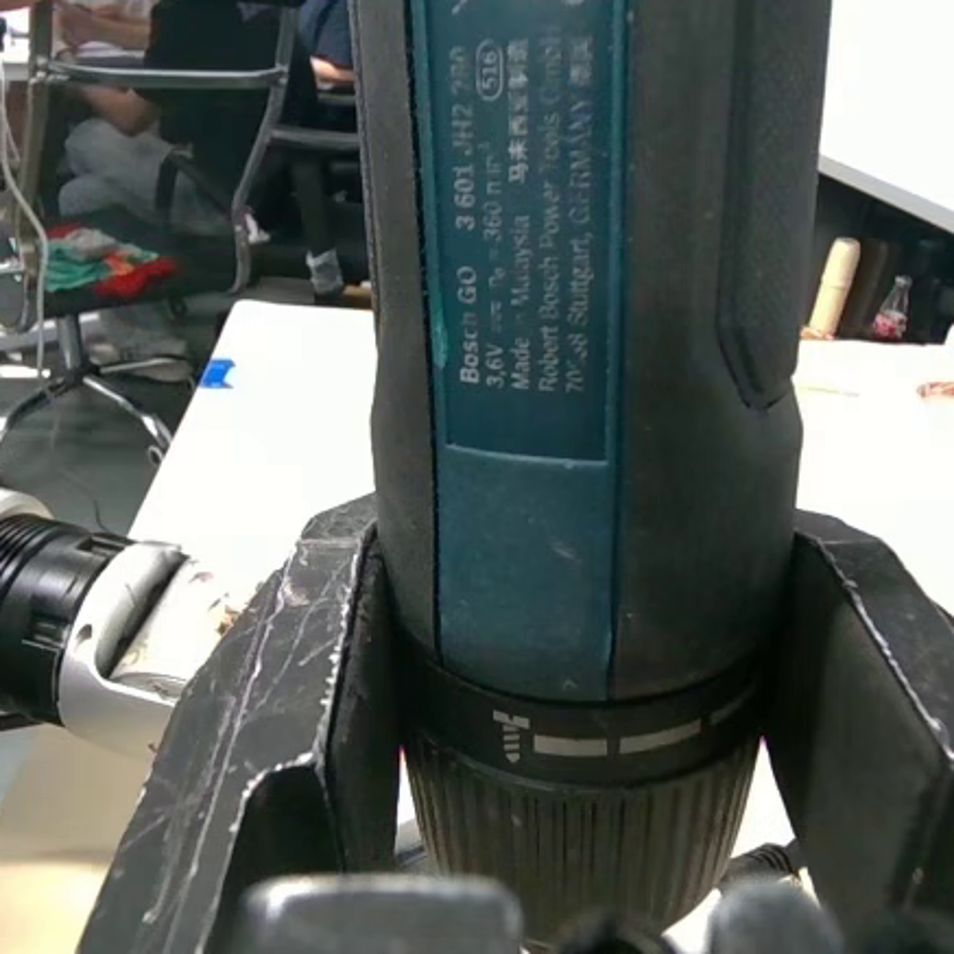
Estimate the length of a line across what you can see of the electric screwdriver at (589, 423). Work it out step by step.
Actual size ≈ 3.4 cm
Opposite edges: (372, 423), (797, 423)
Apparent size = 797 − 372 = 425 px
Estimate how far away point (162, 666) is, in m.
0.221
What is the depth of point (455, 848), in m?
0.084
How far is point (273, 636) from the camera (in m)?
0.066
